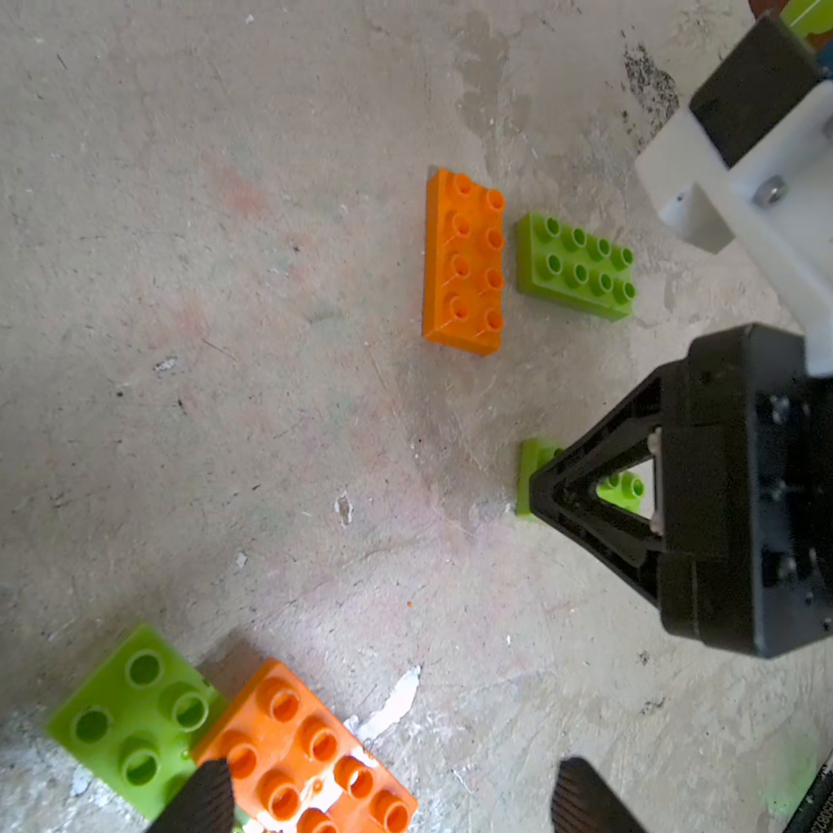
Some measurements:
1. which way does the orange plate at column 462, row 263 move in the image to get to the orange bricks, up or down?
down
2. Is the lime plate at column 576, row 263 to the left or right of the orange bricks in the image?
right
3. Tell me the move, in the camera's own directions (left/right, up/down, forward/back), that brings the lime plate at column 576, row 263 to where the square lime brick at column 131, row 720 is. Round it.
left 0.15m, down 0.15m, back 0.11m
